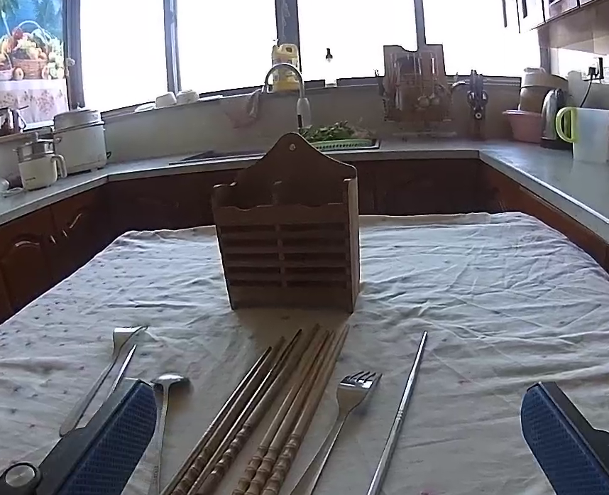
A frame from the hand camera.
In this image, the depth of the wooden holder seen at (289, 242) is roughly 0.450m.
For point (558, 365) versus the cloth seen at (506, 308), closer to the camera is point (558, 365).
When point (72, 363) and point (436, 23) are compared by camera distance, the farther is point (436, 23).
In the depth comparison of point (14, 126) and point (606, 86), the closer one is point (606, 86).
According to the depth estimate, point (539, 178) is 0.826m from the camera.
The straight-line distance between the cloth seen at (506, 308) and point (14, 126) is 2.121m.
